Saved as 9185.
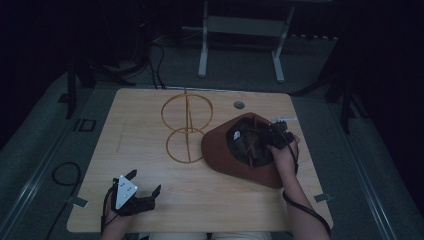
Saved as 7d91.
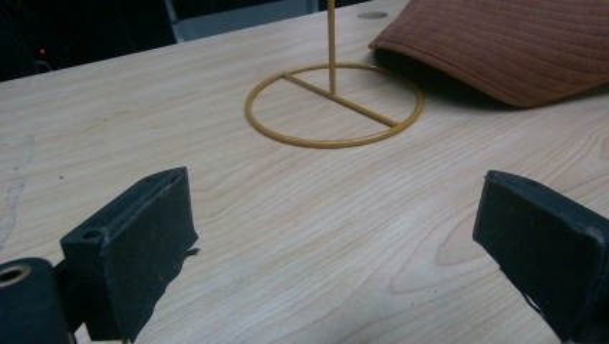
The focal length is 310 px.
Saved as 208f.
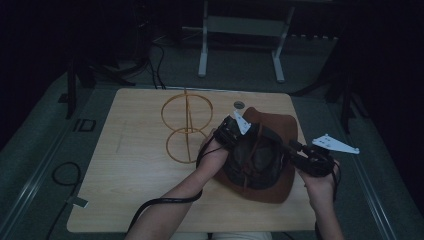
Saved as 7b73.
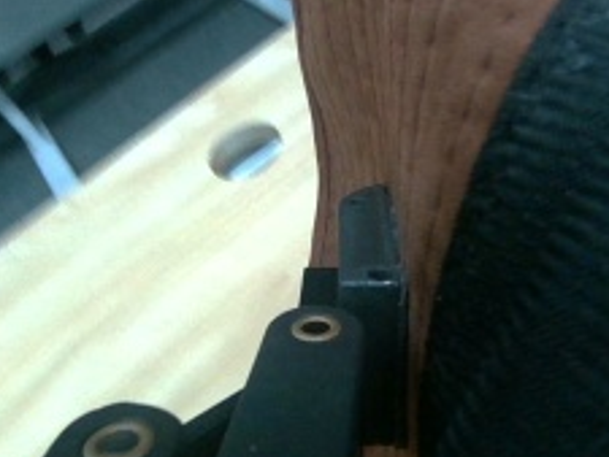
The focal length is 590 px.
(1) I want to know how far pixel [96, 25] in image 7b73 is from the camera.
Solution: about 193.1 cm
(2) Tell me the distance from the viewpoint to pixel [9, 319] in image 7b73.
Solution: about 36.5 cm
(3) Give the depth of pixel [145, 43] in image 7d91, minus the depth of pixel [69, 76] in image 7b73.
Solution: -33.8 cm
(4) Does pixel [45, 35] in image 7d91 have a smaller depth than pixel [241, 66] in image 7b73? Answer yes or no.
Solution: no
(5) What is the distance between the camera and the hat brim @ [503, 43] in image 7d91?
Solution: about 24.9 cm
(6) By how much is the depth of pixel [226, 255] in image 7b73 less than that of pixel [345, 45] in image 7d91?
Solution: 7.3 cm
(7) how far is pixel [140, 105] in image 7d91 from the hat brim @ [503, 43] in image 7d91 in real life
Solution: about 33.7 cm
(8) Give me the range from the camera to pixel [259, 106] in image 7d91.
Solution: about 29.2 cm
